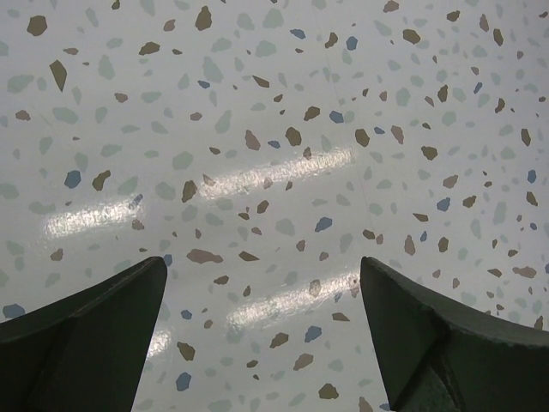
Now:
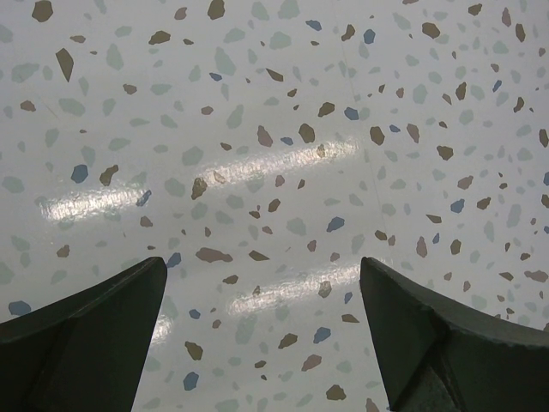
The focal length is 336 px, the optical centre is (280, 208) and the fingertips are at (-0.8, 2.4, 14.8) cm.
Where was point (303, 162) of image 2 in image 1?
[290, 164]
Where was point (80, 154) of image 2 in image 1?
[73, 161]
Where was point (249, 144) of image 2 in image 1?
[237, 148]
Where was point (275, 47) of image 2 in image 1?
[261, 55]
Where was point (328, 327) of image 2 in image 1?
[319, 326]
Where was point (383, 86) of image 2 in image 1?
[367, 90]
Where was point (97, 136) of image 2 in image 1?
[89, 143]
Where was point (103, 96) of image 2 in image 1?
[95, 105]
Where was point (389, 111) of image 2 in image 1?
[373, 113]
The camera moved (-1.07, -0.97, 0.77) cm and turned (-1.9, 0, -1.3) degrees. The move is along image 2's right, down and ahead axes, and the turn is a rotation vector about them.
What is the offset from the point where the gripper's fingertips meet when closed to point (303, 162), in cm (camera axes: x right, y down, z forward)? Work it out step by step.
In image 1: (290, 164)
Lens distortion: small
Corrected for the turn = (290, 164) rotated by (1.9, 0, 1.3) degrees = (291, 153)
Parallax in x = 291 - 303 = -12 px
Pixels from centre = 291 - 280 = 11 px
Depth = (focal length · move right - pixels from centre · move ahead) / parallax = (336 · (-1.07) - 11 · 0.77) / (-12) = (-359.52 - 8.47) / (-12) = -367.99 / (-12) = 30.7 cm
Right of the camera = (x - centre x) · depth / focal length = (303 - 280) · 30.7 / 336 = 2.1 cm
Down from the camera = (y - centre y) · depth / focal length = (162 - 208) · 30.7 / 336 = -4.2 cm
Offset = (right, down, depth) - fingertips = (2.1, -4.2, 30.7) - (-0.8, 2.4, 14.8) = (2.9, -6.6, 15.9) cm
Is that point where the fingertips would close? no
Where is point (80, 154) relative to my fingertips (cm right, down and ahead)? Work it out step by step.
In image 1: (73, 161)
Lens distortion: small
Corrected for the turn = (73, 161) rotated by (1.9, 0, 1.3) degrees = (73, 145)
Parallax in y = 145 - 154 = -9 px, too small to triangulate
Estimated depth ≈ 27.0 cm
Right of the camera ≈ -16.3 cm
Down from the camera ≈ -4.4 cm
Offset = (right, down, depth) - fingertips = (-16.3, -4.4, 27.0) - (-0.8, 2.4, 14.8) = (-15.5, -6.8, 12.2) cm
Is that point where the fingertips would close? no
